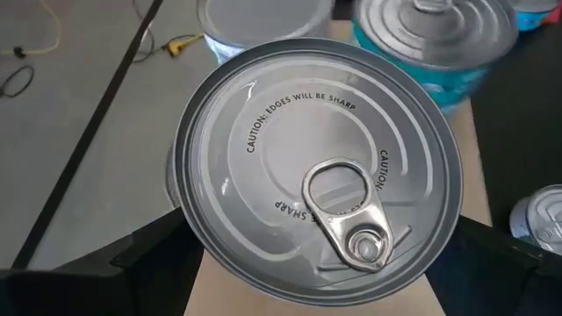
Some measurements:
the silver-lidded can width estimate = 8.3 centimetres
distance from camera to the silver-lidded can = 8.0 centimetres
